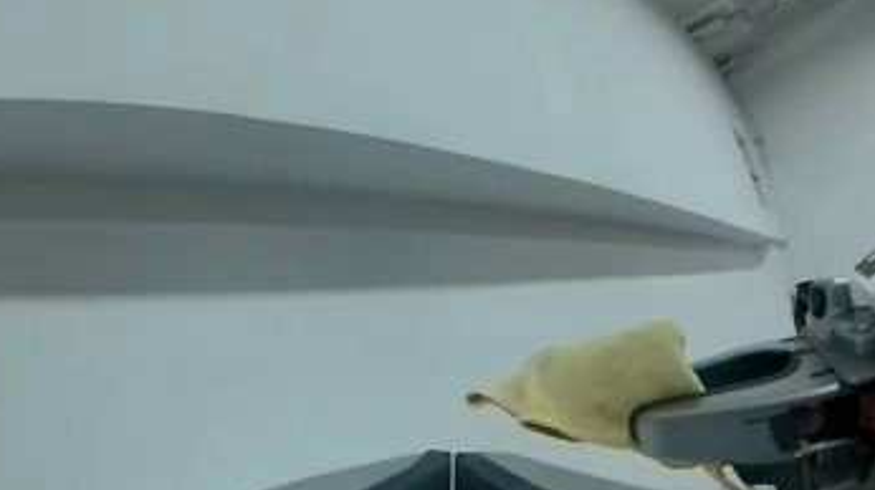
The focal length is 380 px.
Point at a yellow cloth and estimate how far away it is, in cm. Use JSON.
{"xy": [582, 390], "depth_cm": 19.6}
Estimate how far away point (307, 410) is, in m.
0.47
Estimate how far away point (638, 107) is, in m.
1.04
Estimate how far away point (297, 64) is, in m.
0.40
